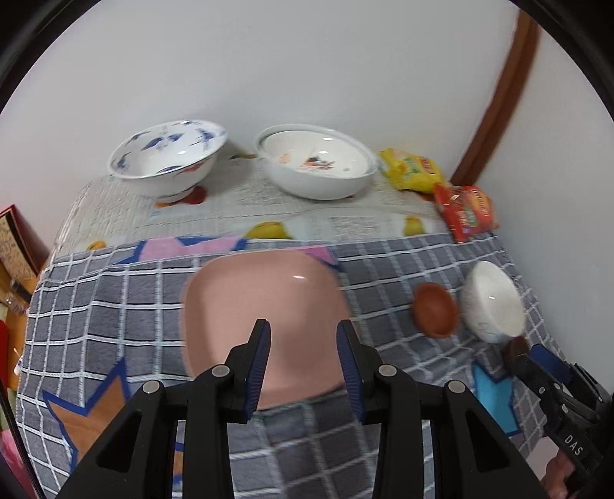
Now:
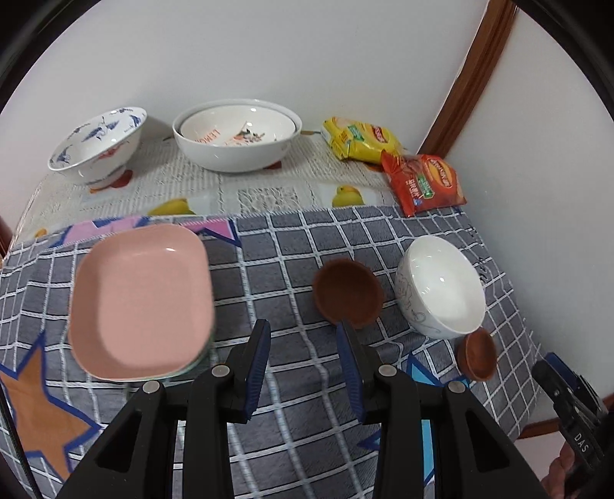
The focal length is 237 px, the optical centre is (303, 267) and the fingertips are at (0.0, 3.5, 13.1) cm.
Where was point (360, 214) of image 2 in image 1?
[428, 242]
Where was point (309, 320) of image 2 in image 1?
[407, 333]
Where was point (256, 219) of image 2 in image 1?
[349, 246]
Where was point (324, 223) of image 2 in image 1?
[403, 251]
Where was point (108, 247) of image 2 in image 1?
[216, 269]
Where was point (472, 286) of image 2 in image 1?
[515, 300]
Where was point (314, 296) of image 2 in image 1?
[416, 314]
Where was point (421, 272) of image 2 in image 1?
[483, 290]
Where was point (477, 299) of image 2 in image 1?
[519, 310]
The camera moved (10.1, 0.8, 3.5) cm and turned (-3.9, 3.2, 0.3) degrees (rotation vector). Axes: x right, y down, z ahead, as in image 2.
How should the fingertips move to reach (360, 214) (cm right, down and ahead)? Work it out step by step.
Same point in image 1: (428, 242)
Lens distortion: too large to triangulate
Depth by eye ≈ 31.6 cm
Right of the camera ≈ 8.0 cm
Down from the camera ≈ -7.3 cm
From the fingertips = (right, down, depth) - fingertips = (8.0, -7.3, 31.6) - (0.0, 3.5, 13.1) = (8.0, -10.8, 18.5) cm
Between the fingers? no
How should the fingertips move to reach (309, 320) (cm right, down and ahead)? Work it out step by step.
Same point in image 1: (407, 333)
Lens distortion: too large to triangulate
Depth by eye ≈ 22.6 cm
Right of the camera = (x - centre x) · depth / focal length = (309 - 303) · 22.6 / 237 = 0.6 cm
Down from the camera = (y - centre y) · depth / focal length = (320 - 267) · 22.6 / 237 = 5.1 cm
From the fingertips = (right, down, depth) - fingertips = (0.6, 5.1, 22.6) - (0.0, 3.5, 13.1) = (0.6, 1.6, 9.5) cm
Between the fingers? no
